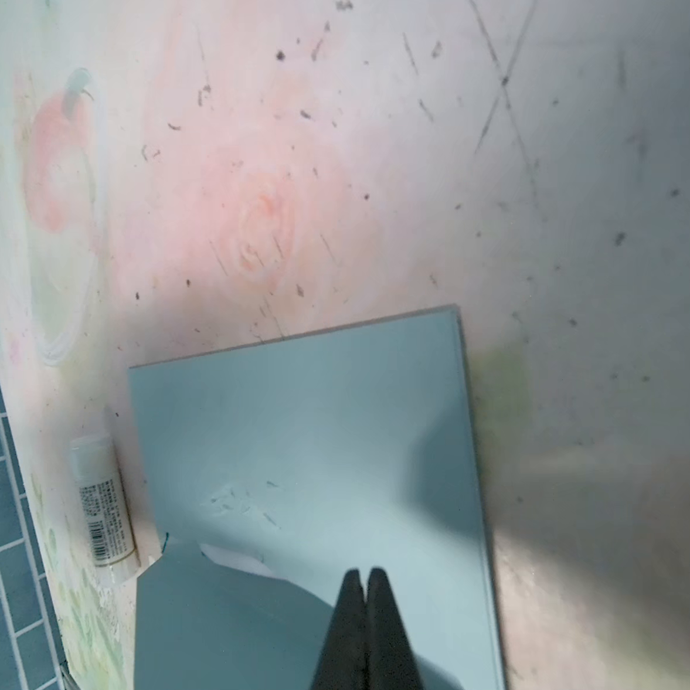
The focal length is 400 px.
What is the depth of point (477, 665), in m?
0.110
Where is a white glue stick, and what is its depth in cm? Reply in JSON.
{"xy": [111, 540], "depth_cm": 27.0}
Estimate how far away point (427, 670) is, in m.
0.121
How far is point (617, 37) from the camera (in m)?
0.070
